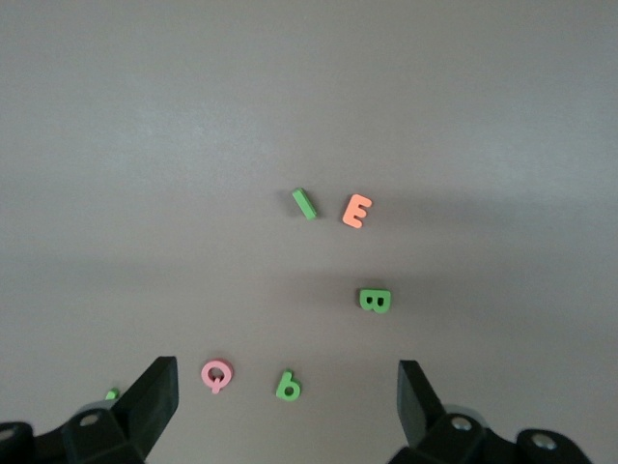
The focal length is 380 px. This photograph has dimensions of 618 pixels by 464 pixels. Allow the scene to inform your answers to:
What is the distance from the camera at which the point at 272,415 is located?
425mm

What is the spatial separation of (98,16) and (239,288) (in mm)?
300

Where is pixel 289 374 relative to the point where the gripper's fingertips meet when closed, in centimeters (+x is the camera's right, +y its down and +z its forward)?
(-1.5, 8.9, 24.5)

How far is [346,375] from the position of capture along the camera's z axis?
0.417m

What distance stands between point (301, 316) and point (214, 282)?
0.328 feet

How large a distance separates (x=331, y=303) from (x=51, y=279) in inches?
11.93

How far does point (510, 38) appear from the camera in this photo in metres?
0.360

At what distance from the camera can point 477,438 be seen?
0.323ft

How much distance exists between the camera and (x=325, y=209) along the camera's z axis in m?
0.387

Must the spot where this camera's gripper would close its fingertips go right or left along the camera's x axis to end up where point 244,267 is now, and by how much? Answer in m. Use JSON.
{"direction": "left", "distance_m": 0.061}

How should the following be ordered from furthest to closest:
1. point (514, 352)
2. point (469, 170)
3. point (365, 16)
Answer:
point (514, 352), point (469, 170), point (365, 16)

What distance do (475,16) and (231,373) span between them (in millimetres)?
440

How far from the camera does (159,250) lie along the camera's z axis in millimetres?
394

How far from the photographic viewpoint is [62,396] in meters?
0.423

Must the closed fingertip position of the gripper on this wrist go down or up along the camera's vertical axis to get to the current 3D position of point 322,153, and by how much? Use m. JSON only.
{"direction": "up", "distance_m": 0.146}

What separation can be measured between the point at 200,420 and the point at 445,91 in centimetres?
44.4

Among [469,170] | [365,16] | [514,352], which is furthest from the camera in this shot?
[514,352]

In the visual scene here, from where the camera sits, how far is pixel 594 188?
1.254 feet

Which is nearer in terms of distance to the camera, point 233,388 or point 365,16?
point 365,16

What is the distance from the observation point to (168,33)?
360mm

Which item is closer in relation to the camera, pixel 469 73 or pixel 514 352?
pixel 469 73

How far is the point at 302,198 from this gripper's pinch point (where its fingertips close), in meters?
0.224

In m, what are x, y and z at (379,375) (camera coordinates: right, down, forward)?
(0.076, 0.155, 0.416)

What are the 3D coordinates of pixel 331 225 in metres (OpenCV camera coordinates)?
(0.020, -0.011, 0.389)

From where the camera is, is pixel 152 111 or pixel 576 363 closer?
pixel 152 111

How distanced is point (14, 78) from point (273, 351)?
0.380 m

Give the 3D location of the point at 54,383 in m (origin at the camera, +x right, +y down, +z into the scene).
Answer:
(-0.292, 0.166, 0.420)
